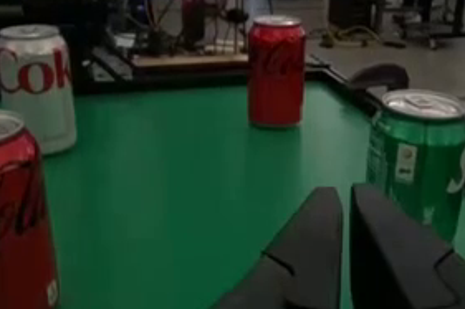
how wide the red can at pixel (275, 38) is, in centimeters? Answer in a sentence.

For the red can at pixel (275, 38), the width is 5.9 cm.

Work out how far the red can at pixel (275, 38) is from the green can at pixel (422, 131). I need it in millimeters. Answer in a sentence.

Measured point to point, the red can at pixel (275, 38) and the green can at pixel (422, 131) are 283 mm apart.

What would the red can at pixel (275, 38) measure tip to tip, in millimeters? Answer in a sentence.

The length of the red can at pixel (275, 38) is about 121 mm.

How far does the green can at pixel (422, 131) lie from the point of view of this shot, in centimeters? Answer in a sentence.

The estimated depth of the green can at pixel (422, 131) from the camera is 33.0 cm.

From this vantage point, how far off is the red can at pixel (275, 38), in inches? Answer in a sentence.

The estimated depth of the red can at pixel (275, 38) from the camera is 22.9 in.

